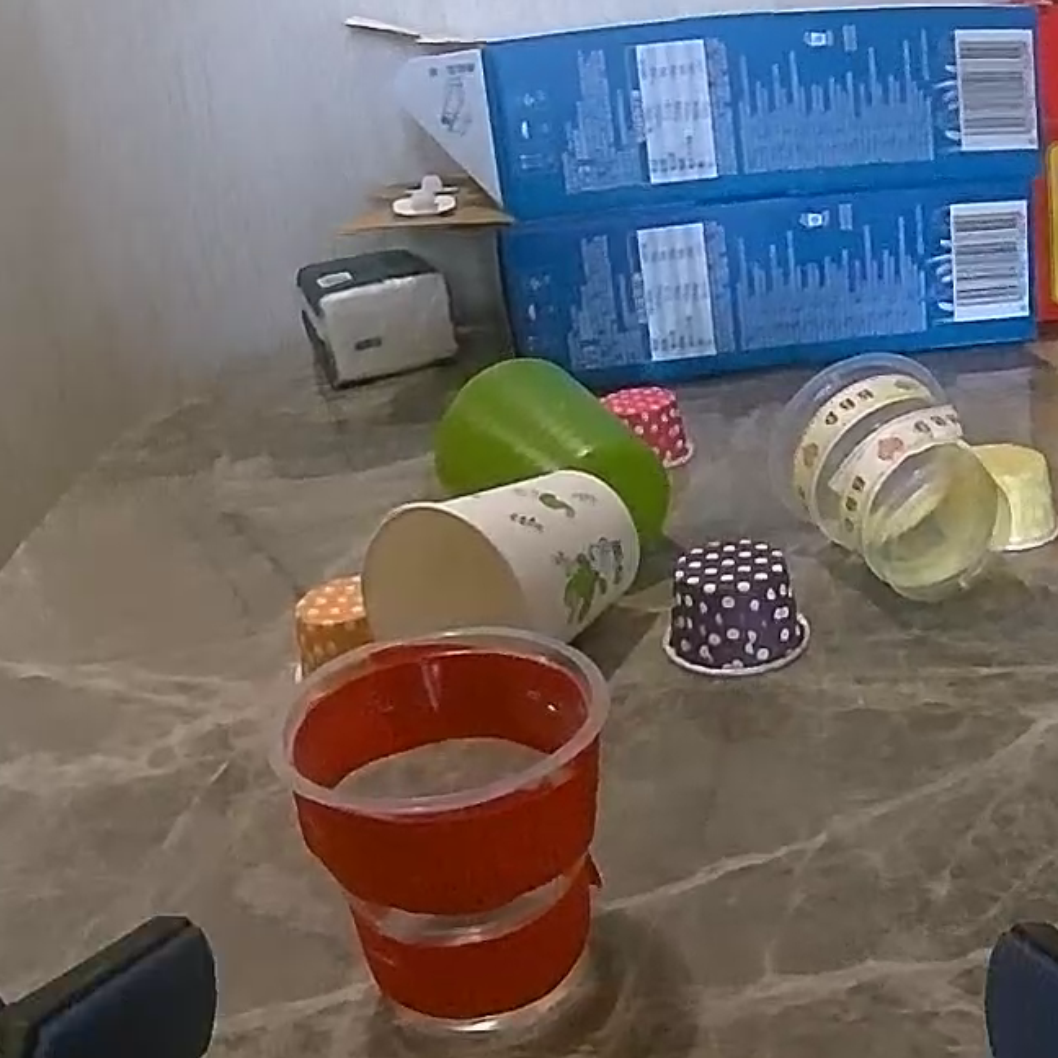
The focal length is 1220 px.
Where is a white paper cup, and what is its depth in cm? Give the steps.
Pixel: (549, 551)
Endpoints: (366, 555), (639, 555)
Size in the image = 639 - 366 = 273 px
Actual size ≈ 9.4 cm
Depth = focal length · actual size / size in the image = 1220 · 9.4 / 273 = 42.0 cm
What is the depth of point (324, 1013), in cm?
28.5
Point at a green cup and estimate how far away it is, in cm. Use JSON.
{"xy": [521, 418], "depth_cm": 46.6}
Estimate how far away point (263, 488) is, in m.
0.618
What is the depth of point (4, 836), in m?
0.366
